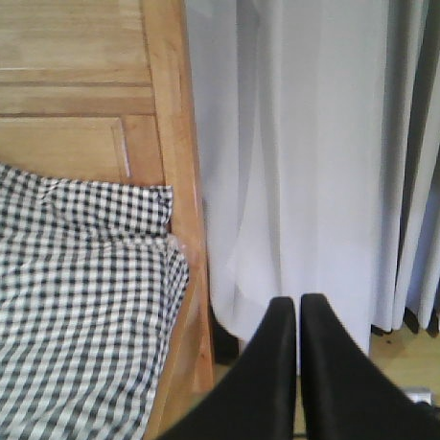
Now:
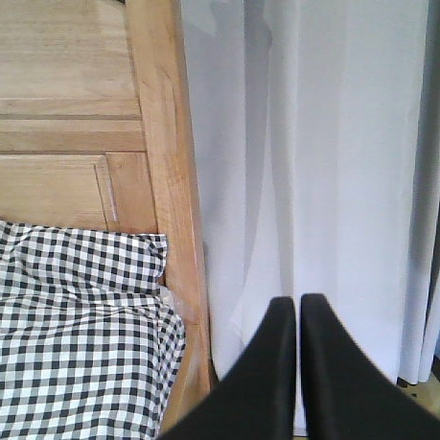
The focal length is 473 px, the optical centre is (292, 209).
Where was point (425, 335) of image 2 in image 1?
[396, 285]
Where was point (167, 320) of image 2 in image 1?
[174, 256]
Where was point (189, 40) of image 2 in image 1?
[190, 22]
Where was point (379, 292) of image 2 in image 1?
[353, 241]
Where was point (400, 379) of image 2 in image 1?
[374, 327]
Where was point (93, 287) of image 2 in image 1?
[111, 228]
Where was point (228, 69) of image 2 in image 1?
[223, 47]
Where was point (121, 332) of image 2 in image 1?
[138, 258]
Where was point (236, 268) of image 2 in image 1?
[231, 221]
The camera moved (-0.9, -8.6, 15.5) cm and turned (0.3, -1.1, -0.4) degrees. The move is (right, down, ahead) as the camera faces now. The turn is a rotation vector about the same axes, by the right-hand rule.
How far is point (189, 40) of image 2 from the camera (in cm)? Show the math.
Match in image 1: (190, 22)
Lens distortion: small
Without the rotation = (190, 22) rotated by (-0.3, 1.1, 0.4) degrees = (201, 25)
Parallax in y = 25 - 40 = -15 px
Pixels from centre = 25 - 209 = -184 px
Depth = (focal length · move down - pixels from centre · move ahead) / parallax = (473 · (-8.6) - (-184) · 15.5) / (-15) = (-4067.8 - (-2852)) / (-15) = -1215.8 / (-15) = 81.1 cm
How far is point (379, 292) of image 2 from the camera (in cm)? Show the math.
Match in image 1: (353, 241)
Lens distortion: small
Without the rotation = (353, 241) rotated by (-0.3, 1.1, 0.4) degrees = (362, 244)
Parallax in y = 244 - 292 = -48 px
Pixels from centre = 244 - 209 = 35 px
Depth = (focal length · move down - pixels from centre · move ahead) / parallax = (473 · (-8.6) - 35 · 15.5) / (-48) = (-4067.8 - 542.5) / (-48) = -4610.3 / (-48) = 96.0 cm
